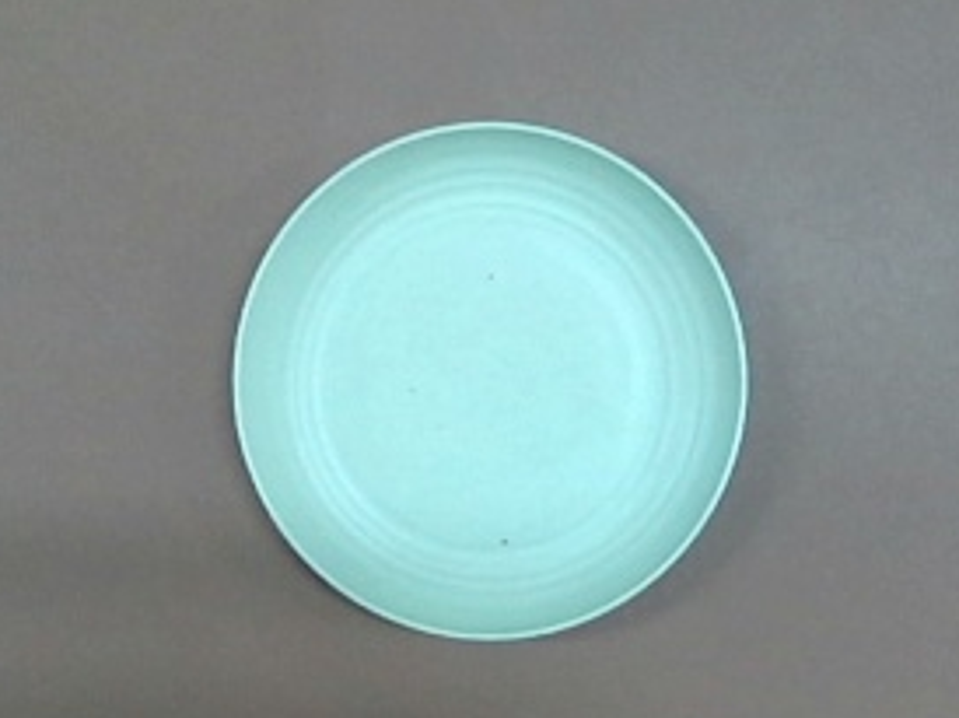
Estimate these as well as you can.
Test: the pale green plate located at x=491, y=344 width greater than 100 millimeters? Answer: Yes.
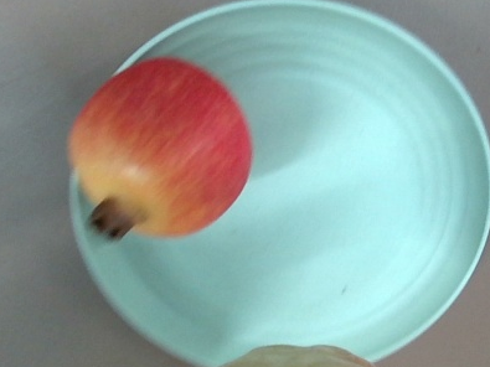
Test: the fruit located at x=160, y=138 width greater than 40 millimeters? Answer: Yes.
